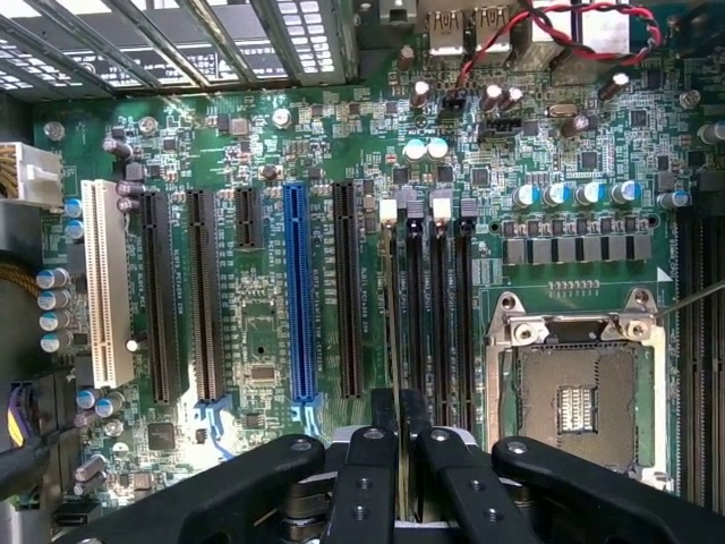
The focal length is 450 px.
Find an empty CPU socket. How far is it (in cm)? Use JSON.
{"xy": [576, 397], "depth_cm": 19.1}
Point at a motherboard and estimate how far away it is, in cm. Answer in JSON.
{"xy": [261, 340], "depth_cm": 19.7}
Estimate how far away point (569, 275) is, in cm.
19.0
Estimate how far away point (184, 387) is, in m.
0.198
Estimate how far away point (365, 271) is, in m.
0.194
